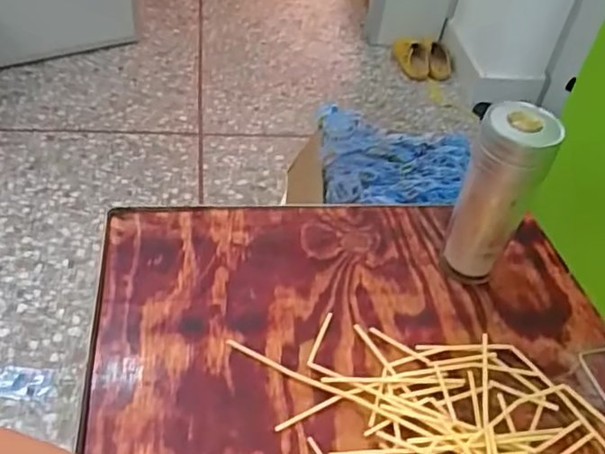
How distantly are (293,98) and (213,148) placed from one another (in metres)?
0.349

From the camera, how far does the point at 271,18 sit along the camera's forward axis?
2.207 metres

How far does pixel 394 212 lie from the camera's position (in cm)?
71.9

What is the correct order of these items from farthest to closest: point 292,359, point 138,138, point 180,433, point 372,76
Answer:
point 372,76, point 138,138, point 292,359, point 180,433

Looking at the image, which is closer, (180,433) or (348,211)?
(180,433)

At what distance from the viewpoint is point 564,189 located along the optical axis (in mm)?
805

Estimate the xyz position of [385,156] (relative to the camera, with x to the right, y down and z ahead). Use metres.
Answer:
(0.144, -0.122, 1.069)

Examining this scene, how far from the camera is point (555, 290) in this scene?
65.3 cm

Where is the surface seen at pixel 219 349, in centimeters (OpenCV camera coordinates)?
(-7.6, 11.2, 56.2)

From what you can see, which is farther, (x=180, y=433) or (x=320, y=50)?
(x=320, y=50)

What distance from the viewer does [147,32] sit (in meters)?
2.114

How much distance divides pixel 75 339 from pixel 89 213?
14.35 inches

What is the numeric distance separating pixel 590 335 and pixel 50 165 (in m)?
1.427

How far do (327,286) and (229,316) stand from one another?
0.104m

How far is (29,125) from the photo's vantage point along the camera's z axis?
177.5 cm

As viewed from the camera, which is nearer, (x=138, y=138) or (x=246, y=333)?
(x=246, y=333)

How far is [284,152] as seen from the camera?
69.25 inches

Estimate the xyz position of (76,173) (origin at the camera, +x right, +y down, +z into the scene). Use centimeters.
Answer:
(-59.6, -14.1, 162.4)

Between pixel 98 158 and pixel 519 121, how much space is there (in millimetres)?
1386

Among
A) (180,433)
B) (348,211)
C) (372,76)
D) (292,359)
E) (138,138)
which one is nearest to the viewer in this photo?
(180,433)

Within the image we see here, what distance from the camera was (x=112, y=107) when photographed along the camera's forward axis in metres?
1.840

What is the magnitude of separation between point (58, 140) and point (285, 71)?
0.748 metres

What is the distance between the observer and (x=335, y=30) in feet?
7.299
